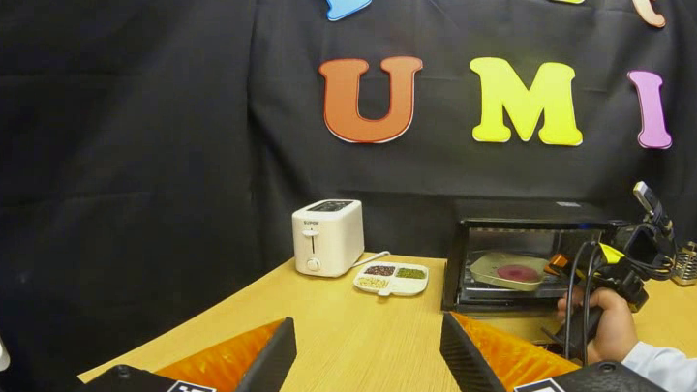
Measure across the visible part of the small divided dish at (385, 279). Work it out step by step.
Physical size ≈ 15.3 cm
Opposite edges: (355, 276), (427, 282)
Size in the image = √((427 − 355)² + (282 − 276)²) = 72 px
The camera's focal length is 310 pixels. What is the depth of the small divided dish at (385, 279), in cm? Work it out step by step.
Distance = focal length × physical size ÷ size in the image = 310 × 15.3 ÷ 72 = 65.9 cm
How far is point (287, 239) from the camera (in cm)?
98.4
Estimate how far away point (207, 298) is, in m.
0.80
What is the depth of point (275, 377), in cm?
10.4
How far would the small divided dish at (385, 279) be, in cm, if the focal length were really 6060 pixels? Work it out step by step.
Distance = focal length × physical size ÷ size in the image = 6060 × 15.3 ÷ 72 = 1287.8 cm
